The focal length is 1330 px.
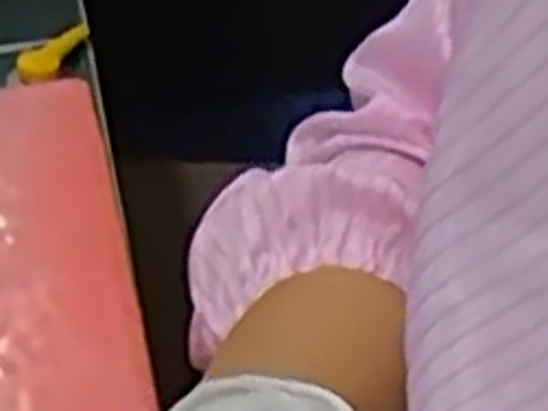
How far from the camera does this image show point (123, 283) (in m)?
0.413

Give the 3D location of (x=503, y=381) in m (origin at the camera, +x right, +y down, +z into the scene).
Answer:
(0.039, 0.030, 0.231)

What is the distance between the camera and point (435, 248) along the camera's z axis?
246 mm

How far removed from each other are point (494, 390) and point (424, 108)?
5.42 inches

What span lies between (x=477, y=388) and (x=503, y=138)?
4.6cm

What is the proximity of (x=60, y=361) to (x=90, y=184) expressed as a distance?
0.082 metres

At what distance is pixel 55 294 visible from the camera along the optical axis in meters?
0.407

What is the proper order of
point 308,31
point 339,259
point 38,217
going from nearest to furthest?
point 339,259 → point 38,217 → point 308,31

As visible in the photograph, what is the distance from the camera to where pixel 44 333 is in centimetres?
38.8

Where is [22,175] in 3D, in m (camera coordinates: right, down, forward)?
(-0.084, -0.010, 0.443)

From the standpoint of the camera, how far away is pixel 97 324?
39.8 cm

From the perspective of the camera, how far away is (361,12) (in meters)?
1.456

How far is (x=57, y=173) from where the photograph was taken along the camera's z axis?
45.0 cm

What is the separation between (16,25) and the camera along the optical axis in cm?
53.0

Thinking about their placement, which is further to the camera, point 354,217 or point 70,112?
point 70,112

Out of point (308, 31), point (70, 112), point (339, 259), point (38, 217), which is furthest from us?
point (308, 31)

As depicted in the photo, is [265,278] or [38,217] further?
[38,217]

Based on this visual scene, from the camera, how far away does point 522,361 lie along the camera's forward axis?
0.232 meters

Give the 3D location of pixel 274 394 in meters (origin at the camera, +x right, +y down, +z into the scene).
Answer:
(0.000, 0.037, 0.261)

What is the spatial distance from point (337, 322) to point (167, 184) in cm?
42.1

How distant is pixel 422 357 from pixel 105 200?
8.68 inches

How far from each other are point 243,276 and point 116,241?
0.304 feet
